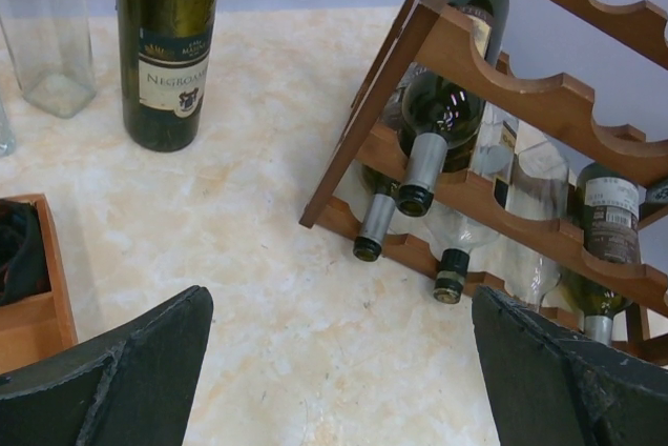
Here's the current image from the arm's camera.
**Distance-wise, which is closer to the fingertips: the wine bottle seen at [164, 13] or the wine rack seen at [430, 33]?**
The wine rack.

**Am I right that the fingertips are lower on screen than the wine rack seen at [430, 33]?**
Yes.

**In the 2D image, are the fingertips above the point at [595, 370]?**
Yes.

